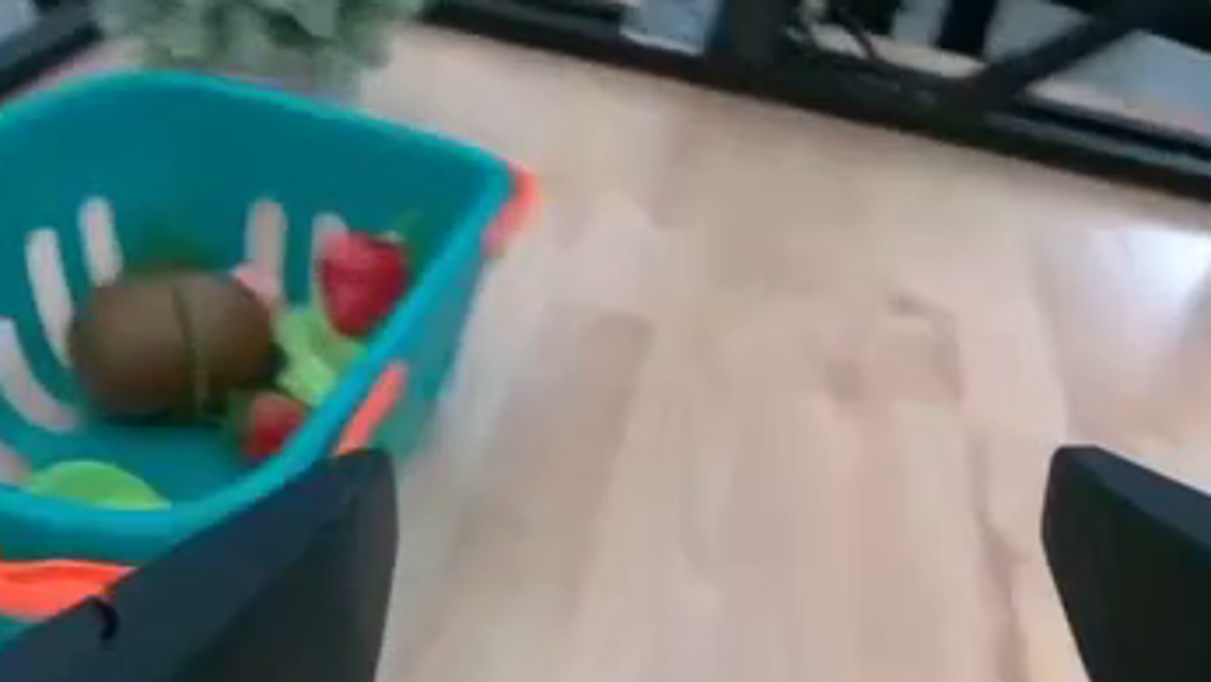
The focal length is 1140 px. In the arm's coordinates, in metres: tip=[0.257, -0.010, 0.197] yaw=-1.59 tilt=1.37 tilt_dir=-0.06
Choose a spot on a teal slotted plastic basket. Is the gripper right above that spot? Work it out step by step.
Teal slotted plastic basket: at (124, 166)
Where the gripper would land: below the picture
Gap right in the picture ≈ -0.173 m
Gap up in the picture ≈ 0.296 m
Picture right, in the arm's axes = (cos(yaw), sin(yaw)) = (cos(-1.59), sin(-1.59)) = (-0.019, -1.000)
Picture up, in the arm's axes = (-sin(yaw), cos(yaw)) = (1.000, -0.019)
Move = gap right × picture right + gap up × picture up = -0.173 × (-0.019, -1.000) + 0.296 × (1.000, -0.019) = (0.299, 0.167) m
Target = tip + move = (0.257, -0.010) + (0.299, 0.167) = (0.556, 0.157) m
Distance to move = √(0.299² + 0.167²) = 0.342 m
Lined up (within 0.02 m)? 0.342 ≥ 0.02, so no
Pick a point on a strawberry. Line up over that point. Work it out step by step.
Strawberry: at (365, 260)
Where the gripper would land: below the picture
Gap right in the picture ≈ -0.077 m
Gap up in the picture ≈ 0.251 m
Picture right, in the arm's axes = (cos(yaw), sin(yaw)) = (cos(-1.59), sin(-1.59)) = (-0.019, -1.000)
Picture up, in the arm's axes = (-sin(yaw), cos(yaw)) = (1.000, -0.019)
Move = gap right × picture right + gap up × picture up = -0.077 × (-0.019, -1.000) + 0.251 × (1.000, -0.019) = (0.252, 0.072) m
Target = tip + move = (0.257, -0.010) + (0.252, 0.072) = (0.509, 0.062) m
Distance to move = √(0.252² + 0.072²) = 0.262 m
Lined up to begin with (within 0.02 m)? 0.262 ≥ 0.02, so no
